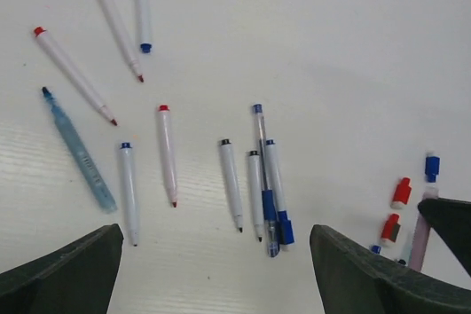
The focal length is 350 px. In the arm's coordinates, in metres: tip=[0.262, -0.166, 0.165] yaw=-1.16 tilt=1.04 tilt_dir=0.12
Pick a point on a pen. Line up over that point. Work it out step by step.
Pen: at (64, 125)
Where the gripper would land: (140, 228)
Error right in the picture ≈ -0.060 m
Error up in the picture ≈ 0.077 m
Picture right, in the arm's axes = (cos(yaw), sin(yaw)) = (cos(-1.16), sin(-1.16)) = (0.399, -0.917)
Picture up, in the arm's axes = (-sin(yaw), cos(yaw)) = (0.917, 0.399)
Move = error right * picture right + error up * picture up = -0.060 * (0.399, -0.917) + 0.077 * (0.917, 0.399) = (0.047, 0.086) m
New position = tip + move = (0.262, -0.166) + (0.047, 0.086) = (0.309, -0.080) m
Distance to move = sqrt(0.047^2 + 0.086^2) = 0.098 m
Lined up before the move (within 0.02 m)? 0.098 >= 0.02, so no
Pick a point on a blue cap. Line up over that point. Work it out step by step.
Blue cap: at (433, 160)
Where the gripper would land: (140, 228)
Error right in the picture ≈ 0.366 m
Error up in the picture ≈ 0.083 m
Picture right, in the arm's axes = (cos(yaw), sin(yaw)) = (cos(-1.16), sin(-1.16)) = (0.399, -0.917)
Picture up, in the arm's axes = (-sin(yaw), cos(yaw)) = (0.917, 0.399)
Move = error right * picture right + error up * picture up = 0.366 * (0.399, -0.917) + 0.083 * (0.917, 0.399) = (0.222, -0.303) m
New position = tip + move = (0.262, -0.166) + (0.222, -0.303) = (0.484, -0.469) m
Distance to move = sqrt(0.222^2 + (-0.303)^2) = 0.376 m
Lined up before the move (within 0.02 m)? 0.376 >= 0.02, so no
